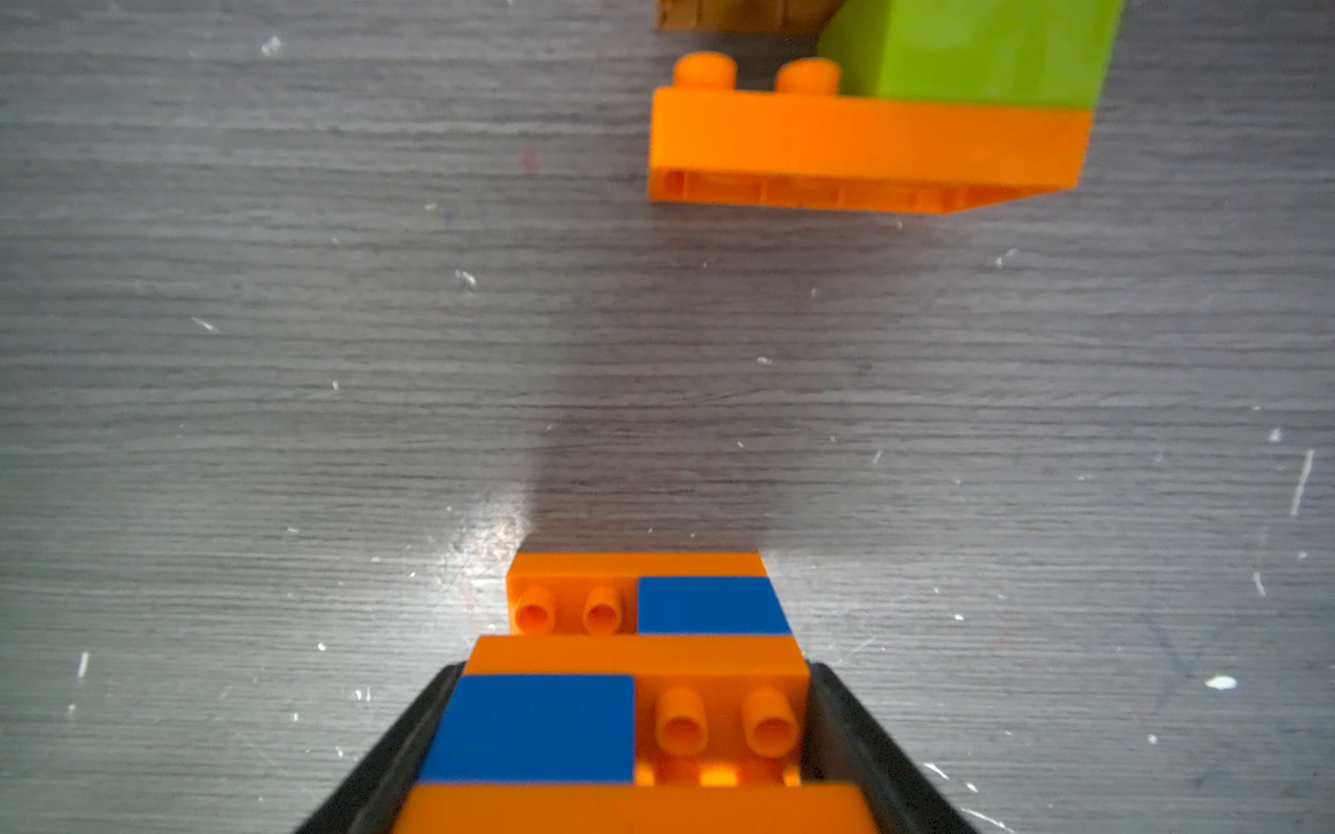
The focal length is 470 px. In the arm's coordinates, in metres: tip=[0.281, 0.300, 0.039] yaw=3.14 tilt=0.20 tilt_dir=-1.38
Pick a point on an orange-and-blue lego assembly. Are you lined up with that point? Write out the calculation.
Orange-and-blue lego assembly: pixel (651, 714)
Going straight down, the gripper lands at: (650, 685)
Error right in the image ~ 0.001 m
Error up in the image ~ 0.003 m
Image right, in the arm's axes = (cos(yaw), sin(yaw)) = (cos(3.14), sin(3.14)) = (-1.000, 0.002)
Image up, in the arm's axes = (-sin(yaw), cos(yaw)) = (-0.002, -1.000)
Move = error right * image right + error up * image up = 0.001 * (-1.000, 0.002) + 0.003 * (-0.002, -1.000) = (-0.001, -0.003) m
Goal = tip + move = (0.281, 0.300) + (-0.001, -0.003) = (0.280, 0.297) m
Distance to move = sqrt((-0.001)**2 + (-0.003)**2) = 0.003 m
Lined up (within 0.02 m)? 0.003 < 0.02, so yes
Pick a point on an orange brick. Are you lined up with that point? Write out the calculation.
Orange brick: pixel (628, 803)
Going straight down, the gripper lands at: (650, 685)
Error right in the image ~ -0.002 m
Error up in the image ~ 0.011 m, ignoring height (the point only appears below the landing spot because of the viewpoint)
Image right, in the arm's axes = (cos(yaw), sin(yaw)) = (cos(3.14), sin(3.14)) = (-1.000, 0.002)
Image up, in the arm's axes = (-sin(yaw), cos(yaw)) = (-0.002, -1.000)
Move = error right * image right + error up * image up = -0.002 * (-1.000, 0.002) + 0.011 * (-0.002, -1.000) = (0.002, -0.011) m
Goal = tip + move = (0.281, 0.300) + (0.002, -0.011) = (0.283, 0.289) m
Distance to move = sqrt(0.002**2 + (-0.011)**2) = 0.011 m
Lined up (within 0.02 m)? 0.011 < 0.02, so yes
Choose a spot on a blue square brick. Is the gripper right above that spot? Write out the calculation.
Blue square brick: pixel (526, 728)
Going straight down, the gripper lands at: (650, 685)
Error right in the image ~ -0.019 m
Error up in the image ~ 0.010 m, ignoring height (the point only appears below the landing spot because of the viewpoint)
Image right, in the arm's axes = (cos(yaw), sin(yaw)) = (cos(3.14), sin(3.14)) = (-1.000, 0.002)
Image up, in the arm's axes = (-sin(yaw), cos(yaw)) = (-0.002, -1.000)
Move = error right * image right + error up * image up = -0.019 * (-1.000, 0.002) + 0.010 * (-0.002, -1.000) = (0.019, -0.010) m
Goal = tip + move = (0.281, 0.300) + (0.019, -0.010) = (0.300, 0.290) m
Distance to move = sqrt(0.019**2 + (-0.010)**2) = 0.021 m
Lined up (within 0.02 m)? 0.021 >= 0.02, so no
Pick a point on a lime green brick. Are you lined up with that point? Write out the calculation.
Lime green brick: pixel (1022, 53)
Going straight down, the gripper lands at: (650, 685)
Error right in the image ~ 0.050 m
Error up in the image ~ 0.102 m
Image right, in the arm's axes = (cos(yaw), sin(yaw)) = (cos(3.14), sin(3.14)) = (-1.000, 0.002)
Image up, in the arm's axes = (-sin(yaw), cos(yaw)) = (-0.002, -1.000)
Move = error right * image right + error up * image up = 0.050 * (-1.000, 0.002) + 0.102 * (-0.002, -1.000) = (-0.050, -0.102) m
Goal = tip + move = (0.281, 0.300) + (-0.050, -0.102) = (0.231, 0.198) m
Distance to move = sqrt((-0.050)**2 + (-0.102)**2) = 0.114 m
Lined up (within 0.02 m)? 0.114 >= 0.02, so no
